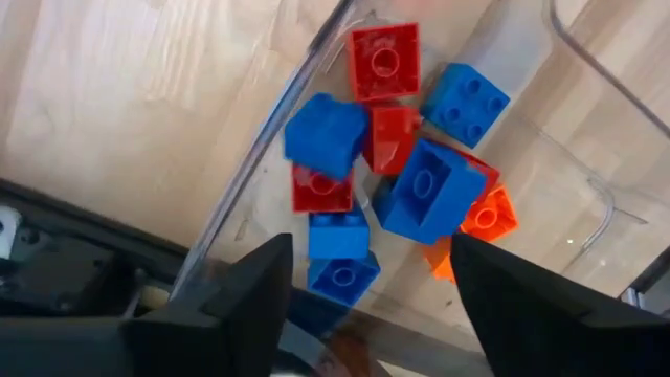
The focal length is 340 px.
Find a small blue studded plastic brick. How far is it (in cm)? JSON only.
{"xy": [422, 207], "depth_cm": 15.6}
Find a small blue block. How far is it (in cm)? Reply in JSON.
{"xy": [464, 106], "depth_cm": 17.3}
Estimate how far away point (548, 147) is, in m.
0.211
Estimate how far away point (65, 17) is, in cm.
15.7
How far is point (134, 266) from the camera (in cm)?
18.6
